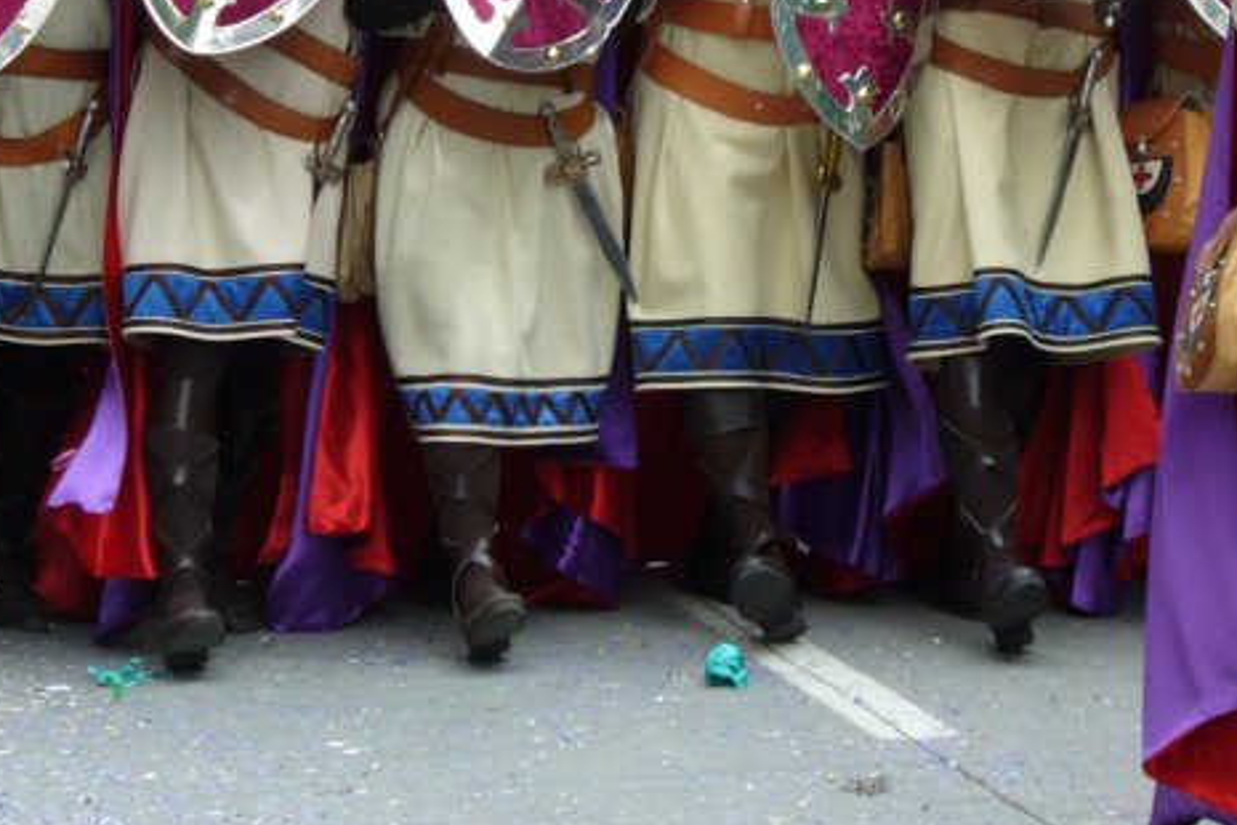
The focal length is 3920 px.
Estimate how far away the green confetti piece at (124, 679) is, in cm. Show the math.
Opposite edges: (92, 683), (152, 669)
Actual size ≈ 10.9 cm
Size in the image = √((152 - 92)² + (683 - 669)²) = 62 px
Depth = focal length × actual size / size in the image = 3920 × 10.9 / 62 = 689.2 cm
